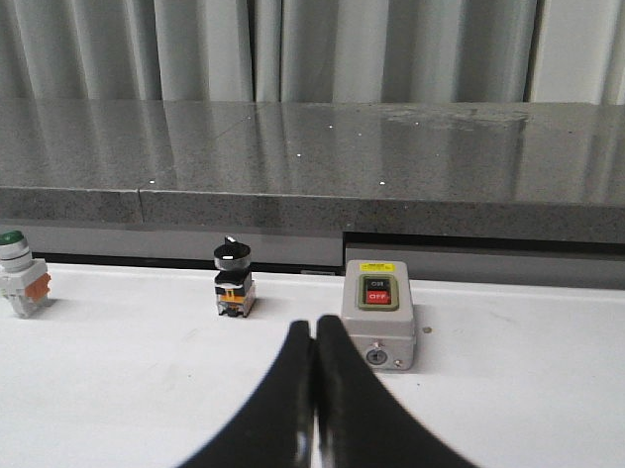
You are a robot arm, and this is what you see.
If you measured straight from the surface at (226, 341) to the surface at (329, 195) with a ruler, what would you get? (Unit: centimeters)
Somewhere around 18.0 cm.
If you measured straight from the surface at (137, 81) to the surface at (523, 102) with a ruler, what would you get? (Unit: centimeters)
Somewhere around 86.6 cm.
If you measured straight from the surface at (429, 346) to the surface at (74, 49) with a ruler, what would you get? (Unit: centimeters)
Somewhere around 111.8 cm.
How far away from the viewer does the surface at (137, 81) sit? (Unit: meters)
Its depth is about 1.143 m.
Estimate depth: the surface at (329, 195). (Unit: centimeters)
Depth: 50.8 cm.
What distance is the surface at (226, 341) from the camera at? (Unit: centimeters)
Maybe 43.9 cm.
